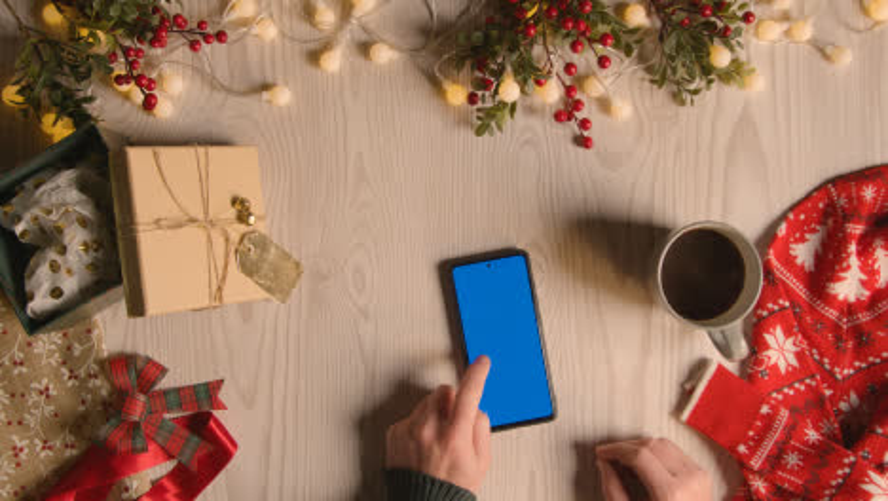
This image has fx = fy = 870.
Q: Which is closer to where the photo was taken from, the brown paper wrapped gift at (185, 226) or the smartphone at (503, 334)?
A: brown paper wrapped gift
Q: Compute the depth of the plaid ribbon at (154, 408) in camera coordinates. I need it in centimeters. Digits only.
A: 75
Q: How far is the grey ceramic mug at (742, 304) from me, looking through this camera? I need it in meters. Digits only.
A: 0.73
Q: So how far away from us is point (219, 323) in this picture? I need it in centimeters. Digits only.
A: 77
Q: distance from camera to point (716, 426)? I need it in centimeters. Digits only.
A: 81
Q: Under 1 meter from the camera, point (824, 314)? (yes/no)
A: yes
